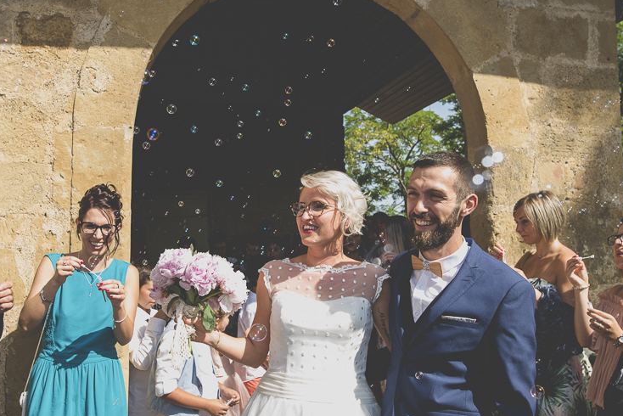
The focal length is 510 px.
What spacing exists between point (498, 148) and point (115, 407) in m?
3.12

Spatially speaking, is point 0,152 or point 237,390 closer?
point 0,152

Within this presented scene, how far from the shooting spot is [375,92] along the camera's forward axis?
823 centimetres

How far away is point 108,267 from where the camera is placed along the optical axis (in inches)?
113

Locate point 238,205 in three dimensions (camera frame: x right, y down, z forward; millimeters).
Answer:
(-1470, -56, 10135)

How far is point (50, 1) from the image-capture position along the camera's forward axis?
10.4ft

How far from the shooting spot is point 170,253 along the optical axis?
7.64 ft

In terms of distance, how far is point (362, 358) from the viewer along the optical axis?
2.27 metres

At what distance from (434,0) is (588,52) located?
4.36 feet

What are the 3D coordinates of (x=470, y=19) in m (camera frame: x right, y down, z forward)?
(1.18, -1.40, 3.93)

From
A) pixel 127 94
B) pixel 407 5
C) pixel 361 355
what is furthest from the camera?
pixel 407 5

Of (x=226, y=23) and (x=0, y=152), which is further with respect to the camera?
(x=226, y=23)

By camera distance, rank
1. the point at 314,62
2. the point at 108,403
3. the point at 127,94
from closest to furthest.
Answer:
1. the point at 108,403
2. the point at 127,94
3. the point at 314,62

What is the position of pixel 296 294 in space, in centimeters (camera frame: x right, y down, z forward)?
(-7, 39, 233)

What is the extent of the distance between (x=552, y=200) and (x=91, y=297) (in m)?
2.88

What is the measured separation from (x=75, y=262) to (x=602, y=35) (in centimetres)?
419

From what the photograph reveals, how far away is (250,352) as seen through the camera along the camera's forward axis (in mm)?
2428

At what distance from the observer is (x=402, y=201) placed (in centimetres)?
2279

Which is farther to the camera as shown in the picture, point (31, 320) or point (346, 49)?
point (346, 49)

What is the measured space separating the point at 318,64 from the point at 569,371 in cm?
649

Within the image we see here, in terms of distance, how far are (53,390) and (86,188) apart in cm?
118

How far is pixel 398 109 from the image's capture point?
8.61 meters

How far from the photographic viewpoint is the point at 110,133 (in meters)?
3.14
